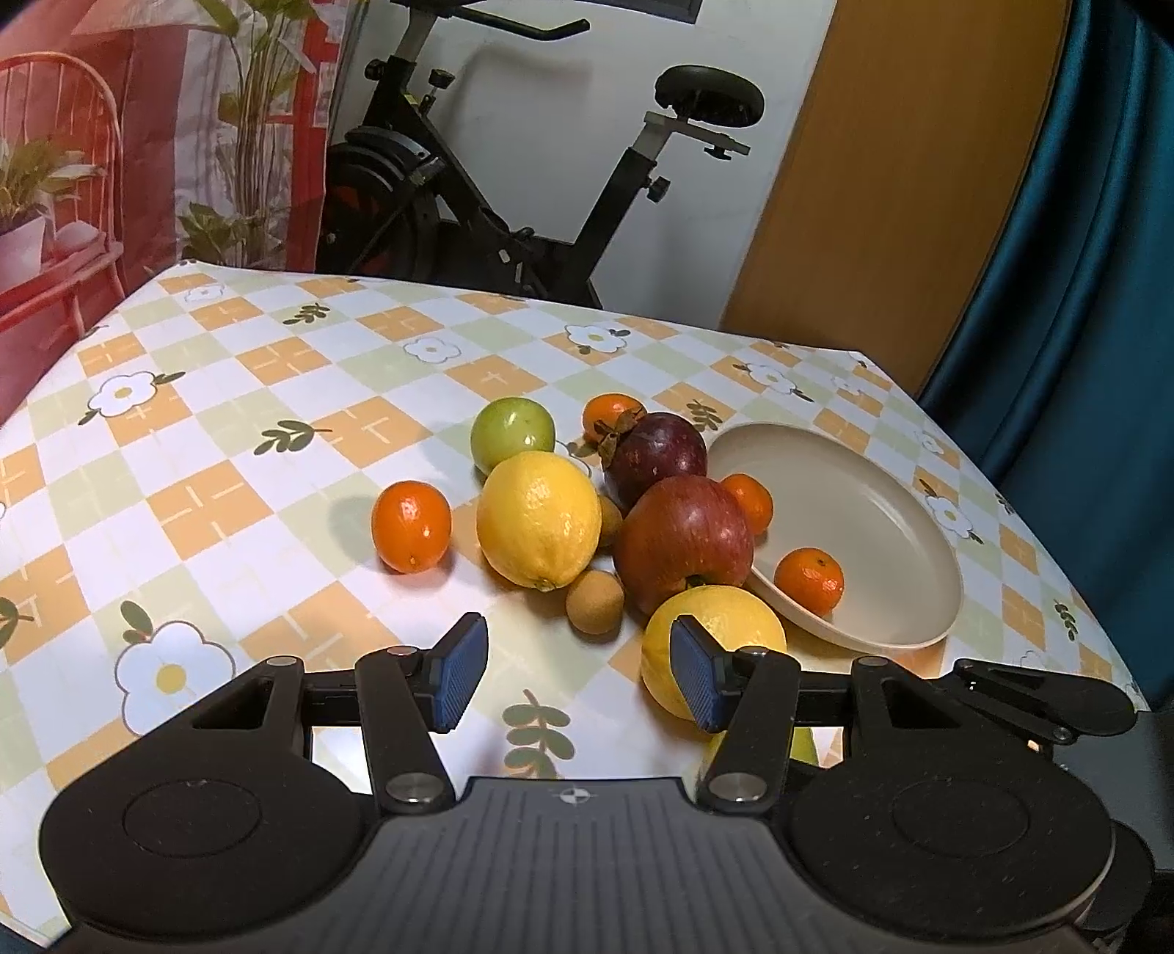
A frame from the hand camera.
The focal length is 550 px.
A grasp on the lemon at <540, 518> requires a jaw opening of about 0.054 m.
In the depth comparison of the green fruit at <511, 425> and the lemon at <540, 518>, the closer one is the lemon.
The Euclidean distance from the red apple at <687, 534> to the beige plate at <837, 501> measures 0.201 m.
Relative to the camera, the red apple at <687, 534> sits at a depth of 0.225 m.
